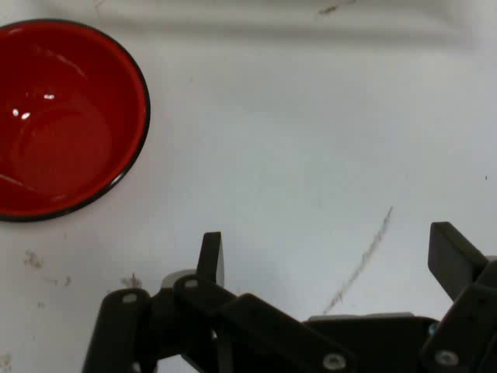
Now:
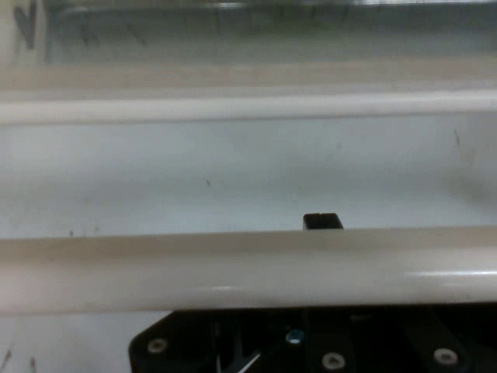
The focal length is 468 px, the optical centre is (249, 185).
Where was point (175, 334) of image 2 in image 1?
on the gripper
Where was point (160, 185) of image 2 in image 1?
out of view
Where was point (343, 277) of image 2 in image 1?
out of view
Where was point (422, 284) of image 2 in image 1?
out of view
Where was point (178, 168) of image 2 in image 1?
out of view
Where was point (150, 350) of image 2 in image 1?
on the gripper
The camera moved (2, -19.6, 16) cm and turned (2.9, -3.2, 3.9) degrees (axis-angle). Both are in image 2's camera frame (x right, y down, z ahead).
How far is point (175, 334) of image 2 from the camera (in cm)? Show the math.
Match in image 1: it moves with the camera, so can't triangulate
Depth by eye ≈ 11.4 cm
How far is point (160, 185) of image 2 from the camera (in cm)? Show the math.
Match in image 1: out of view, so can't triangulate
Depth by eye ≈ 30.6 cm
